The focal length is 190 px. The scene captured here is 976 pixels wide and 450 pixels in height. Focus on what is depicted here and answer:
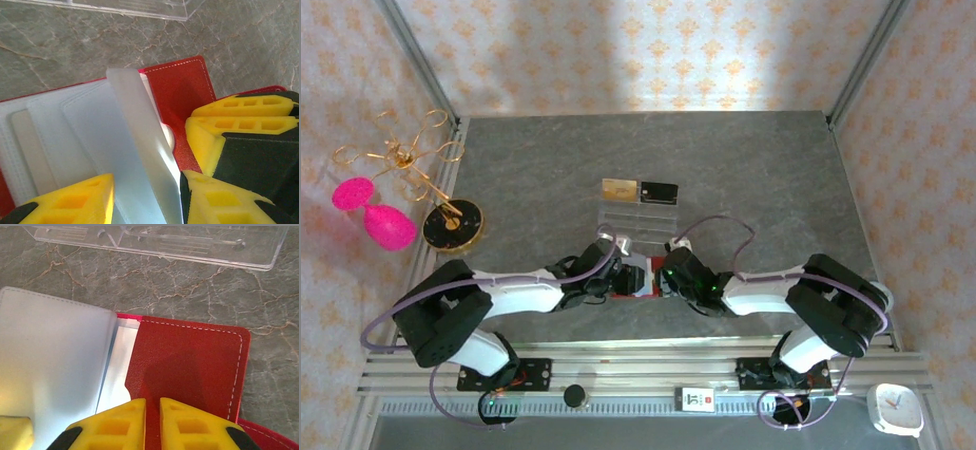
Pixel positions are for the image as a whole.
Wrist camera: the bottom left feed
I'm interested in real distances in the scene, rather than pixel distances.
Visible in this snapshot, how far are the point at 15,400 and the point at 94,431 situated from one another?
0.149 ft

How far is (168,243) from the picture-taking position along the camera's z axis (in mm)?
119

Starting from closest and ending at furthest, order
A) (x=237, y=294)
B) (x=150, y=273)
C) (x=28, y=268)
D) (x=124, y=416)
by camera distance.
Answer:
(x=124, y=416) < (x=237, y=294) < (x=150, y=273) < (x=28, y=268)

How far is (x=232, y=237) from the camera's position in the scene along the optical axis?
0.10 metres

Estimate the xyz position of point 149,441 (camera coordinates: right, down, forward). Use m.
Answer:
(0.000, 0.051, 0.093)

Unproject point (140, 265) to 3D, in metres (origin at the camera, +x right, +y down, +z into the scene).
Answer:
(-0.006, -0.048, 0.124)

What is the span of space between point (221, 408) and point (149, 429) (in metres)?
0.04

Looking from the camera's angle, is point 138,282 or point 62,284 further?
point 62,284

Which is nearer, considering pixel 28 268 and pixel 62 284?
pixel 62 284

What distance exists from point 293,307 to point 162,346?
0.07 m

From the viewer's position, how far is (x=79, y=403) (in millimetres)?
97

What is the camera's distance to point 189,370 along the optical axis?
0.297 feet

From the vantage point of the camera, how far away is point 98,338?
0.10 m

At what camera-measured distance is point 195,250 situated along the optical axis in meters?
0.11

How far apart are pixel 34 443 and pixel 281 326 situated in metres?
0.13

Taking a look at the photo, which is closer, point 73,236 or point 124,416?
point 124,416

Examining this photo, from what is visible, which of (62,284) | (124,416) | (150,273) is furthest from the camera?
(62,284)

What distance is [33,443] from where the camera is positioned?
0.289ft

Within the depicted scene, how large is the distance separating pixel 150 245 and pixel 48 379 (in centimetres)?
10.1

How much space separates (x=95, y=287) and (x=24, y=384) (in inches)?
3.05

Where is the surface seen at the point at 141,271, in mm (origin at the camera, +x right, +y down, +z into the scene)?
(-5, -44, 123)

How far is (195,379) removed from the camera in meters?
0.09

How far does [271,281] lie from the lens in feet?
0.30
